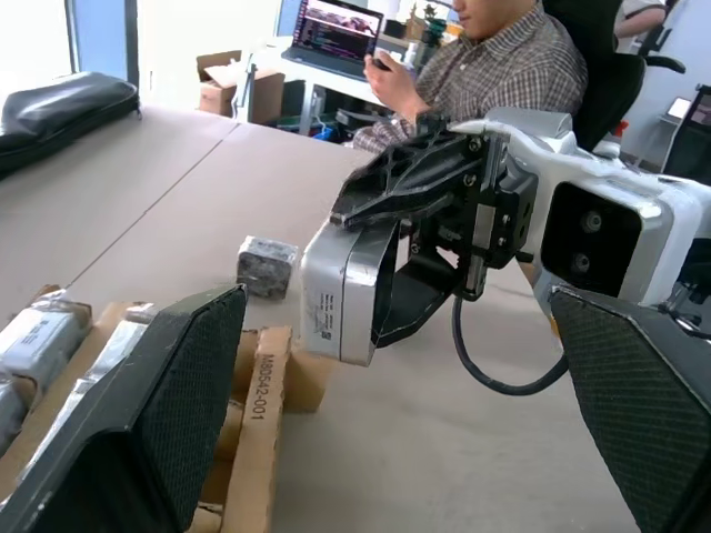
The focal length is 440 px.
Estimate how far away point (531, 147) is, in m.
0.177
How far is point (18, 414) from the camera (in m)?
0.175
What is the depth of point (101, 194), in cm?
40.1
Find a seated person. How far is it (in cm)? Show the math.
Position in the image: (500, 57)
Edges: (370, 84), (574, 45)
Size in pixels = √((574 − 370)² + (84 − 45)²) = 208 px
True size ≈ 41.5 cm
Depth = focal length × true size ÷ size in pixels = 440 × 41.5 ÷ 208 = 87.8 cm
